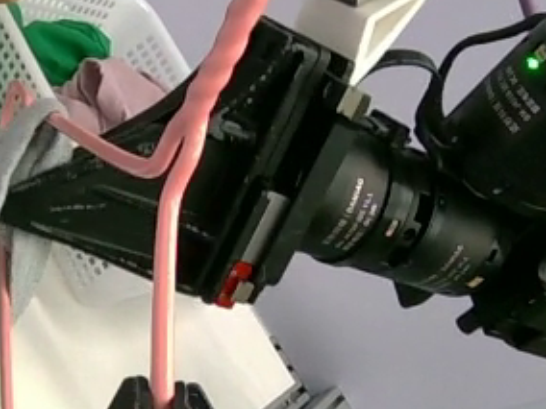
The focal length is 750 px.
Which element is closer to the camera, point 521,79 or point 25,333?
point 521,79

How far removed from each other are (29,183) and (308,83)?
0.105m

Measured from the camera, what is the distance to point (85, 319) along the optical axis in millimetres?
640

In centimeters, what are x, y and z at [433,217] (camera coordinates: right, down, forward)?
(6.3, 0.6, 30.8)

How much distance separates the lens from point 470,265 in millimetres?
326

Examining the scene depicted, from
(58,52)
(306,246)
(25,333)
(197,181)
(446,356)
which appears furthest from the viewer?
(446,356)

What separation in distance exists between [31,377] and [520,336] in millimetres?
370

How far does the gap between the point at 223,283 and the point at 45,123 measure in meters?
0.087

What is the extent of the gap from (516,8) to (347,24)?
1.932 feet

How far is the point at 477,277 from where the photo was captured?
1.093 feet

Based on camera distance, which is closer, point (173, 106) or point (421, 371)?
point (173, 106)

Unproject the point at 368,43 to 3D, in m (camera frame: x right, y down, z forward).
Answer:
(0.033, -0.057, 0.283)

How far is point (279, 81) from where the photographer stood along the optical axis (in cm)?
27.2

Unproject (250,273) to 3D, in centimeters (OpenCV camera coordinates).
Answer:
(-0.9, 2.7, 28.6)

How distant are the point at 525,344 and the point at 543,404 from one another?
0.245 m

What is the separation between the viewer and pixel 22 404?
0.533m

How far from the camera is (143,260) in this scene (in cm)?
28.6

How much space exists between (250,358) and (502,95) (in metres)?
0.581

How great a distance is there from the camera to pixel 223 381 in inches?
30.02

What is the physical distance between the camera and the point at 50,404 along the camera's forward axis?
21.88 inches

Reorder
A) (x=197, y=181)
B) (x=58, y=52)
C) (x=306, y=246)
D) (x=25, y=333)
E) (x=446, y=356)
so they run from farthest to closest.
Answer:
(x=446, y=356) → (x=58, y=52) → (x=25, y=333) → (x=306, y=246) → (x=197, y=181)

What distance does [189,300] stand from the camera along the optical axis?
793mm

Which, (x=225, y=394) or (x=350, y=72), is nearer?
(x=350, y=72)
